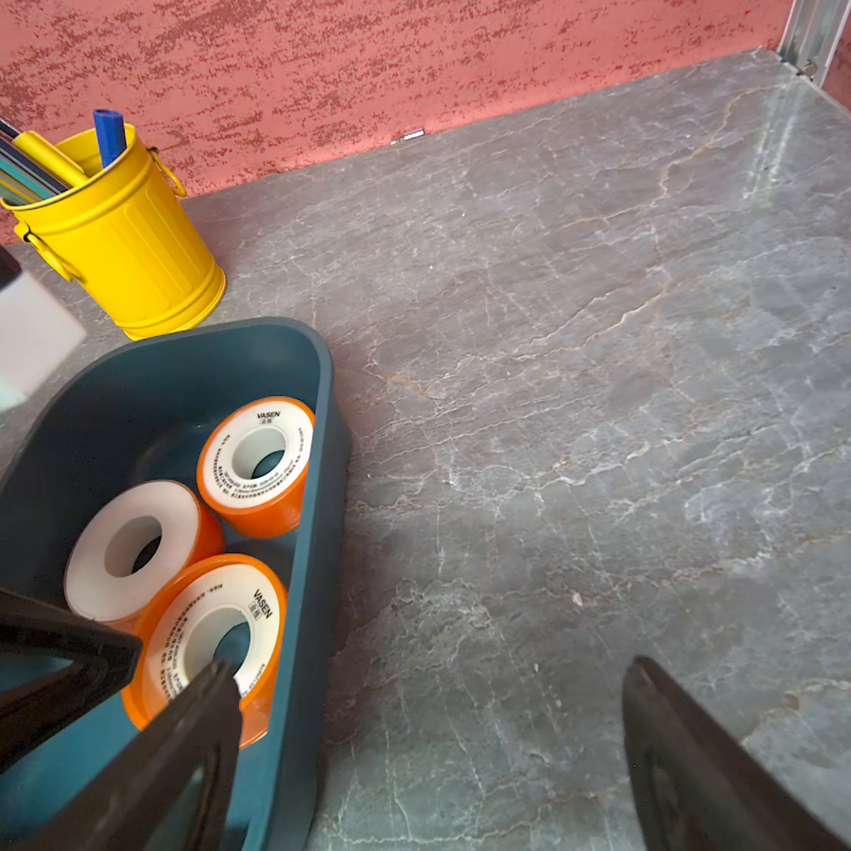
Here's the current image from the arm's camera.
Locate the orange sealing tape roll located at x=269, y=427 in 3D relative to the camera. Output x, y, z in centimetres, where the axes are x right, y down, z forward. (-8.6, 0.5, 26.8)
